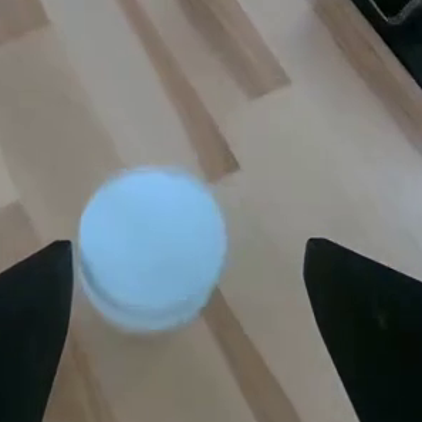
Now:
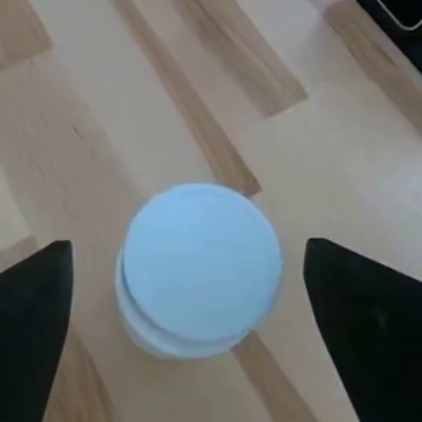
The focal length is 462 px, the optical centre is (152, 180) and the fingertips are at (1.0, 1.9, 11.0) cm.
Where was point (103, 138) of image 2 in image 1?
[92, 112]
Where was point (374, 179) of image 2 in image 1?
[351, 163]
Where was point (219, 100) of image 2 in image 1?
[204, 80]
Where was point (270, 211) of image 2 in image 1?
[250, 190]
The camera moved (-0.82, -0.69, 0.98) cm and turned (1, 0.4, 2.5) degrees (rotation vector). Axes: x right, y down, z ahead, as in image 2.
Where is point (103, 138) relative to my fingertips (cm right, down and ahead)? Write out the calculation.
Same point in image 1: (92, 112)
Lens distortion: small
With the camera's turn undone = (92, 112) rotated by (-1, -0.4, -2.5) degrees = (86, 123)
Shift in x = 86 - 103 = -17 px
Pixels from centre = 86 - 152 = -66 px
Depth = (focal length · move right - pixels from centre · move ahead) / shift = (462 · (-0.82) - (-66) · 0.98) / (-17) = (-378.84 - (-64.68)) / (-17) = -314.16 / (-17) = 18.5 cm
Right of the camera = (x - centre x) · depth / focal length = (103 - 152) · 18.5 / 462 = -2.0 cm
Down from the camera = (y - centre y) · depth / focal length = (138 - 180) · 18.5 / 462 = -1.7 cm
From the fingertips = (right, down, depth) - fingertips = (-2.0, -1.7, 18.5) - (1.0, 1.9, 11.0) = (-3.0, -3.6, 7.5) cm
Would closing now pinch that exact spot? no
